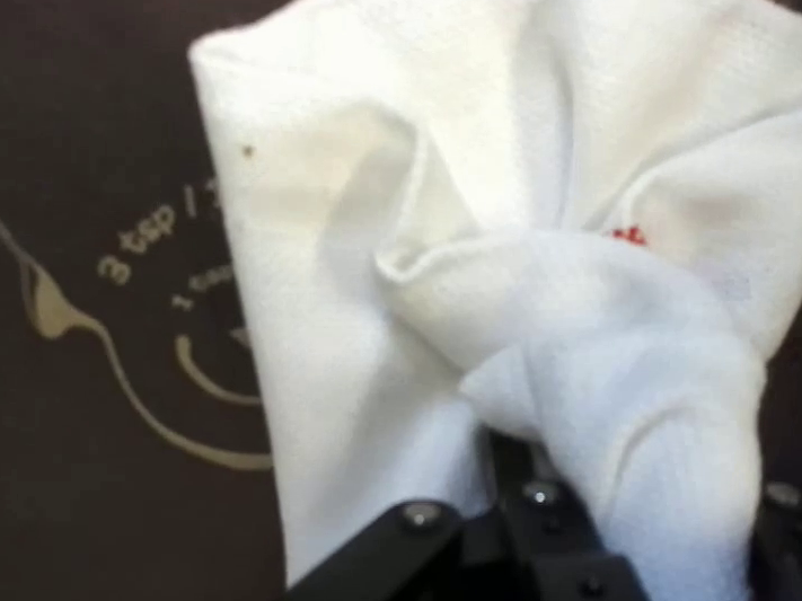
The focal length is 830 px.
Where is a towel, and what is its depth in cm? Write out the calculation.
Pixel: (537, 140)
Endpoints: (225, 228), (789, 322)
Size in the image = sqrt((789 - 225)^2 + (322 - 228)^2) = 572 px
Actual size: about 10.4 cm
Distance from the camera = focal length * actual size / size in the image = 830 * 10.4 / 572 = 15.1 cm
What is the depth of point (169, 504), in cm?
18.2
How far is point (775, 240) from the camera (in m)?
0.149
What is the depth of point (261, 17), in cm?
14.3
